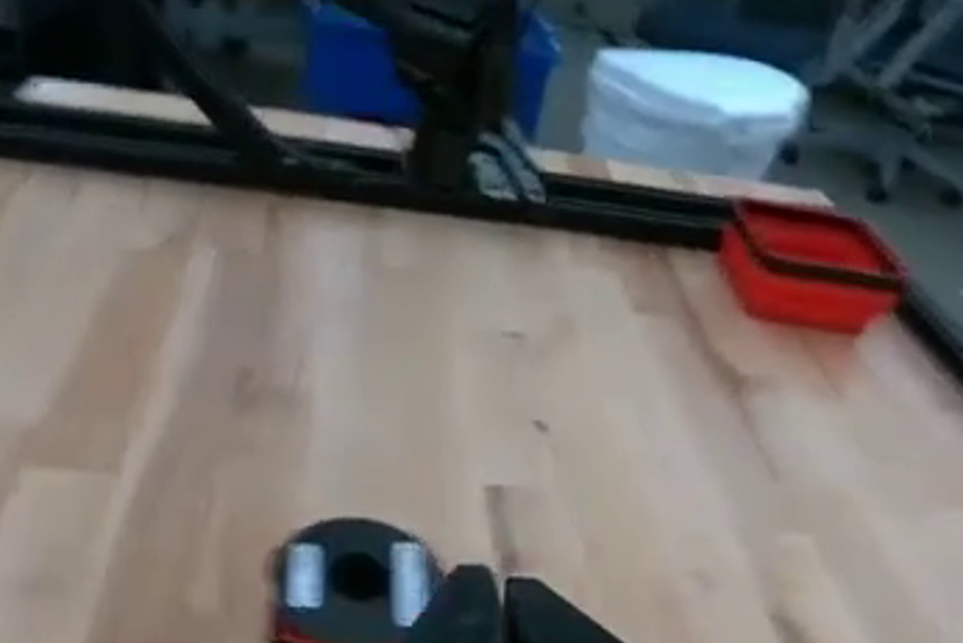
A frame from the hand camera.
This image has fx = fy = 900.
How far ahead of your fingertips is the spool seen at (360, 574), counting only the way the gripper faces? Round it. That'd be 22 centimeters.
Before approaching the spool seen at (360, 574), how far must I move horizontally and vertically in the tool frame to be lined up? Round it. The gripper should go 3 centimeters left and 11 centimeters down.
